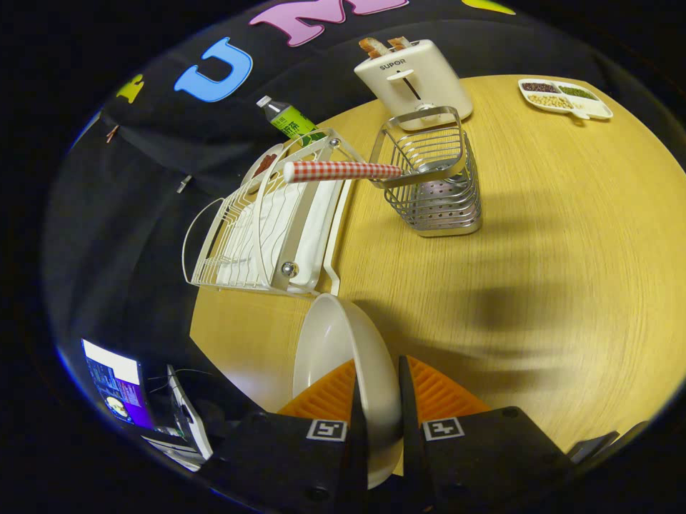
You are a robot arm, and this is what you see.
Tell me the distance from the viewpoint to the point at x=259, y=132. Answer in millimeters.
718 millimeters.
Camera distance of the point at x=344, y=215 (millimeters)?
329 millimeters.
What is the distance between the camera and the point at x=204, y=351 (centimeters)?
46.4 centimeters.
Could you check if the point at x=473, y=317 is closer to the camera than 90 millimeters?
No.
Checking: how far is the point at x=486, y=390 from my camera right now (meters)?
0.124 meters.
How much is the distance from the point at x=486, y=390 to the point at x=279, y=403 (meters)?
0.257 meters.
